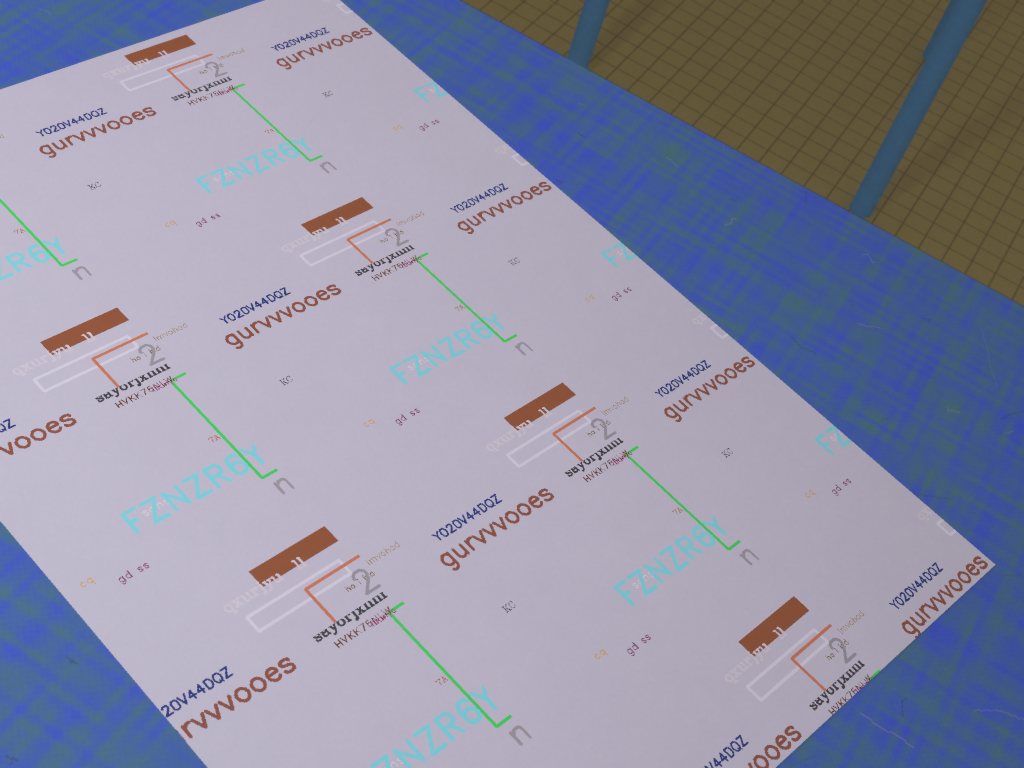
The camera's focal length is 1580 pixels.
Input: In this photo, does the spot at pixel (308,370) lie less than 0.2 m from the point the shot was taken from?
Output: No
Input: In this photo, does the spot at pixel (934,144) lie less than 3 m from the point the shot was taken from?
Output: Yes
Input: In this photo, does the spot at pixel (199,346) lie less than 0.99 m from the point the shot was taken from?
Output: Yes
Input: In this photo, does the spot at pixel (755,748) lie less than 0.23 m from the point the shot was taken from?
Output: No
